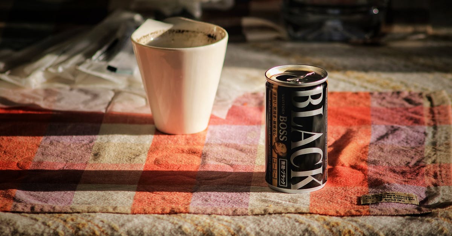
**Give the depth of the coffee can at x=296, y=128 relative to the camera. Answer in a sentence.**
Looking through the camera, the coffee can at x=296, y=128 is about 22.2 in away.

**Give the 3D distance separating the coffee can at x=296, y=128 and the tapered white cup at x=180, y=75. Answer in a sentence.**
The distance separating the coffee can at x=296, y=128 and the tapered white cup at x=180, y=75 is roughly 5.5 in.

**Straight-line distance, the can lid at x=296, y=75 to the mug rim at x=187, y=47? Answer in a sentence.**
A straight line from the can lid at x=296, y=75 to the mug rim at x=187, y=47 would be 4.9 in long.

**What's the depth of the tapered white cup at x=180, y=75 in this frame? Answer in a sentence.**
The tapered white cup at x=180, y=75 sits 25.4 in from the camera.

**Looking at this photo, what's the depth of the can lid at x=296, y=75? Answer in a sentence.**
In camera coordinates, the can lid at x=296, y=75 has a depth of 22.4 in.

